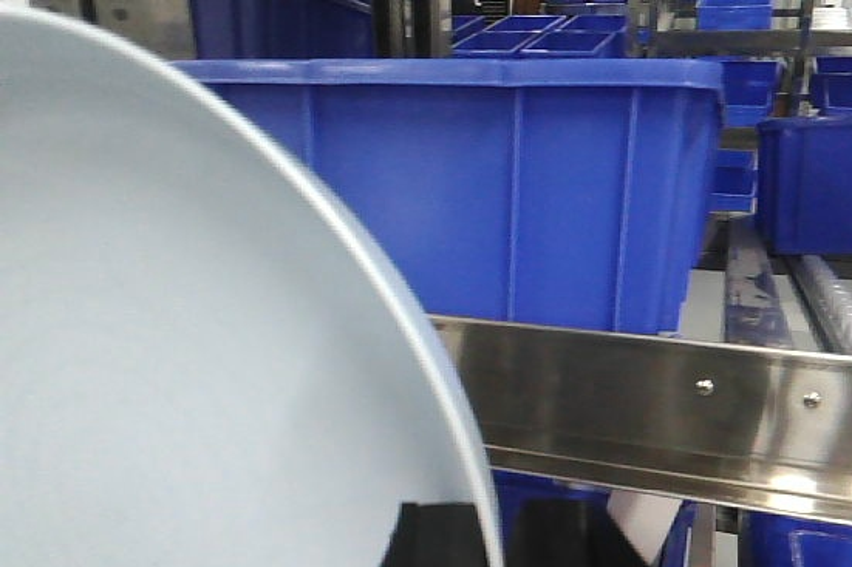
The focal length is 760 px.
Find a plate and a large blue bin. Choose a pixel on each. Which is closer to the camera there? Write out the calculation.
Plate: pixel (187, 402), depth: about 14.8 cm
Large blue bin: pixel (466, 186), depth: about 44.5 cm
Comparison: 14.8 < 44.5
Closer to the camera: plate
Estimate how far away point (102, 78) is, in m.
0.12
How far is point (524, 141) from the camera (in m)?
0.43
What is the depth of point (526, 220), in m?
0.44
